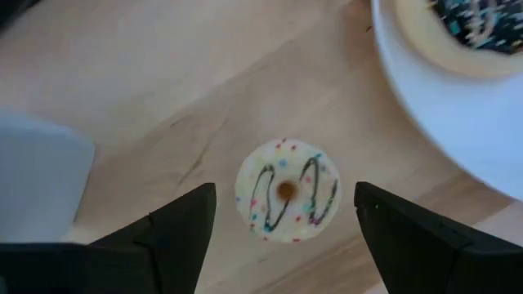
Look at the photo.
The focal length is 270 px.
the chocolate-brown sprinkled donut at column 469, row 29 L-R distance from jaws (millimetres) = right by 71
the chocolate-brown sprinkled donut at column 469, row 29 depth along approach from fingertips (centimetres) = 1.6
